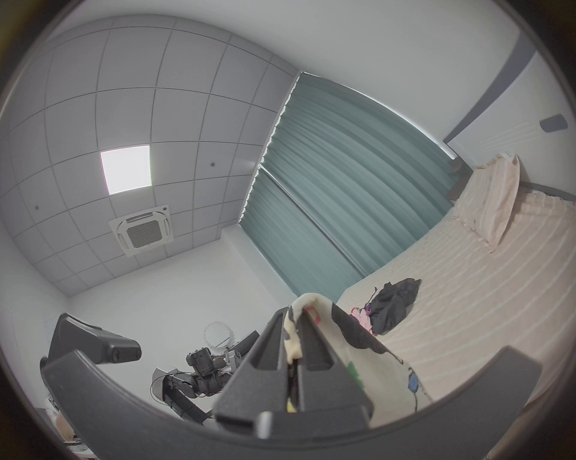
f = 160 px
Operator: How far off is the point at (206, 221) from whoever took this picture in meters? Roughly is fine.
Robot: ~2.9 meters
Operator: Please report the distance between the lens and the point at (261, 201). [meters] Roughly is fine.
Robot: ~3.0 meters
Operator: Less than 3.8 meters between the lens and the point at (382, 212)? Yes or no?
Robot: Yes
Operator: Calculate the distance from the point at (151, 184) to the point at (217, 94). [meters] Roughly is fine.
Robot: ~1.4 meters
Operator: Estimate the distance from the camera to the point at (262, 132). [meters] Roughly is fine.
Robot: ~2.3 meters
